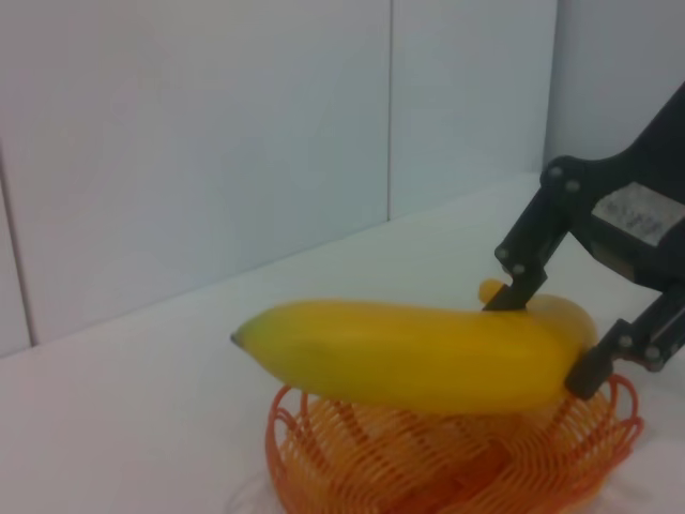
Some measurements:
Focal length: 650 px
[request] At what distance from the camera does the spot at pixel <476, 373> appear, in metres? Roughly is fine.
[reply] approximately 0.23 metres
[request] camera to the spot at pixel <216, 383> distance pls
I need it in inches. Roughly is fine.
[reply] approximately 16 inches
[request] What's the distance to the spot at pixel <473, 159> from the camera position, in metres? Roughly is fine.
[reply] approximately 0.82 metres
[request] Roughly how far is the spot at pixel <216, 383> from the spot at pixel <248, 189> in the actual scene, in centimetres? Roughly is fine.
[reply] approximately 21 centimetres
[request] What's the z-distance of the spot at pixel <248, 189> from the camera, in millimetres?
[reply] approximately 557 millimetres
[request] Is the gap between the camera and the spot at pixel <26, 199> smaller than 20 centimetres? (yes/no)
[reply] no
